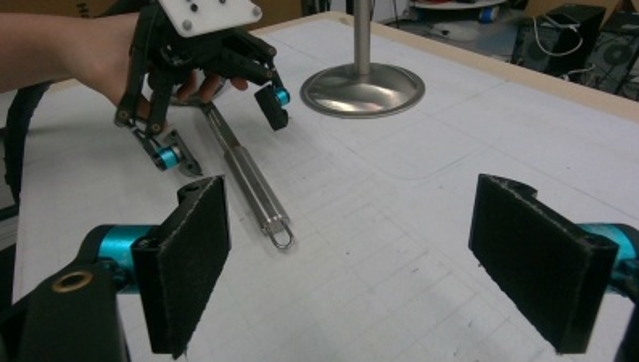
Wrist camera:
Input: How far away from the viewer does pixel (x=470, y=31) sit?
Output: 2437mm
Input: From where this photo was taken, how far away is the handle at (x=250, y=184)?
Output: 277mm
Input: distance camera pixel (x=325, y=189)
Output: 286mm
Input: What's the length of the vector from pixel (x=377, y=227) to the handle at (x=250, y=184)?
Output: 105mm
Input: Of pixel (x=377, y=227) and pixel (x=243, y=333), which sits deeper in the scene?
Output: pixel (x=377, y=227)
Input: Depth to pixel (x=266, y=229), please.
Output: 244mm
